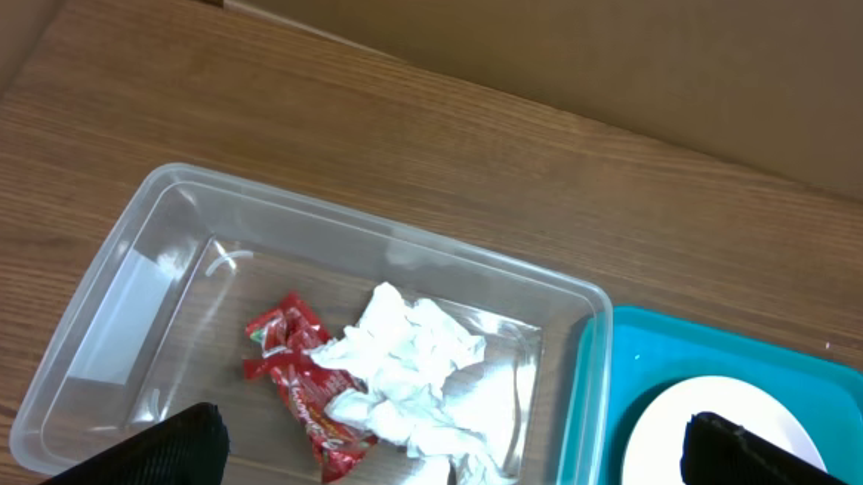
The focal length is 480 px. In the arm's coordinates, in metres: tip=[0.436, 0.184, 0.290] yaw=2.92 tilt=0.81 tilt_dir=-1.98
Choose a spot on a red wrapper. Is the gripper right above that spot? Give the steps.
Red wrapper: pixel (287, 331)
Spot straight below the gripper: (384, 429)
Gap right in the picture ≈ -0.073 m
Gap up in the picture ≈ 0.066 m
Picture right, in the arm's axes = (cos(yaw), sin(yaw)) = (cos(2.92), sin(2.92)) = (-0.976, 0.220)
Picture up, in the arm's axes = (-sin(yaw), cos(yaw)) = (-0.220, -0.976)
Move = gap right × picture right + gap up × picture up = -0.073 × (-0.976, 0.220) + 0.066 × (-0.220, -0.976) = (0.057, -0.080) m
Goal = tip + move = (0.436, 0.184) + (0.057, -0.080) = (0.493, 0.104) m
Distance to move = √(0.057² + (-0.080)²) = 0.098 m
Lined up (within 0.02 m)? 0.098 ≥ 0.02, so no
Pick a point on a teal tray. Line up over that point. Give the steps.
Teal tray: pixel (669, 349)
Spot straight below the gripper: (384, 429)
Gap right in the picture ≈ 0.254 m
Gap up in the picture ≈ 0.069 m
Picture right, in the arm's axes = (cos(yaw), sin(yaw)) = (cos(2.92), sin(2.92)) = (-0.976, 0.220)
Picture up, in the arm's axes = (-sin(yaw), cos(yaw)) = (-0.220, -0.976)
Move = gap right × picture right + gap up × picture up = 0.254 × (-0.976, 0.220) + 0.069 × (-0.220, -0.976) = (-0.263, -0.011) m
Goal = tip + move = (0.436, 0.184) + (-0.263, -0.011) = (0.173, 0.173) m
Distance to move = √((-0.263)² + (-0.011)²) = 0.263 m
Lined up before the move (within 0.02 m)? 0.263 ≥ 0.02, so no
